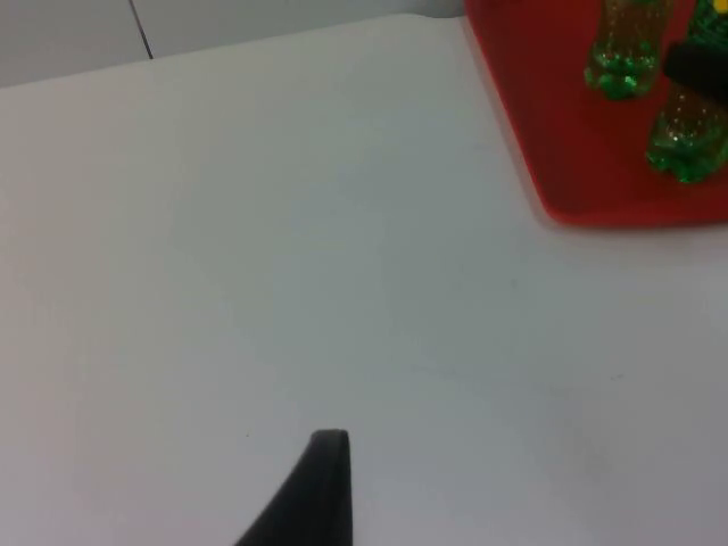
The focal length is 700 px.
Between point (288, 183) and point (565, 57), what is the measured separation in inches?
11.66

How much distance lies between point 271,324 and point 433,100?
27.7 centimetres

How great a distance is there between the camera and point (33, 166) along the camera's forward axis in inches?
24.08

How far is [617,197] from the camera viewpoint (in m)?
0.540

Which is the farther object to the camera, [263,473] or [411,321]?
[411,321]

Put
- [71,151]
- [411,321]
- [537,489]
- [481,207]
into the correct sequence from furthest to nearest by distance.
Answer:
1. [71,151]
2. [481,207]
3. [411,321]
4. [537,489]

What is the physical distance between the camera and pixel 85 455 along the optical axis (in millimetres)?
432

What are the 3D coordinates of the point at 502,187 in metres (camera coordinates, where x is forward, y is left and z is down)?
(0.559, -0.107, -0.079)

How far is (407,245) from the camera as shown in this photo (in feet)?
1.725

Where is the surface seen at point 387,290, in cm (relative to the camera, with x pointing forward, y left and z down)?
(49.9, -1.4, 0.4)

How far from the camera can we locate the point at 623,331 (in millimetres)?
464

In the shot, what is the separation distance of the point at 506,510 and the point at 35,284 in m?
0.372

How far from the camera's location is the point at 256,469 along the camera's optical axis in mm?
419

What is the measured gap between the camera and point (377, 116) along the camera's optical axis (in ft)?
2.056

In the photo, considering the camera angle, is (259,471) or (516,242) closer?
(259,471)

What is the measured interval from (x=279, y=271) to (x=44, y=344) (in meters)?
0.169

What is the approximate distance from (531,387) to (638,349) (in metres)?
0.076

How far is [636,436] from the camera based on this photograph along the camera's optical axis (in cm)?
41.7

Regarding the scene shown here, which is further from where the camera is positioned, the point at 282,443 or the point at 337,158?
the point at 337,158

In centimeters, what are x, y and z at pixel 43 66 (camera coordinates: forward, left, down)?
(69.0, 31.8, -21.5)

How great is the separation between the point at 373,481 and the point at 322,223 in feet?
0.711

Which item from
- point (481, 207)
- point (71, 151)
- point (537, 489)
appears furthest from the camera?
point (71, 151)

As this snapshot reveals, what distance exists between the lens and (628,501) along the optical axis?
0.392 m
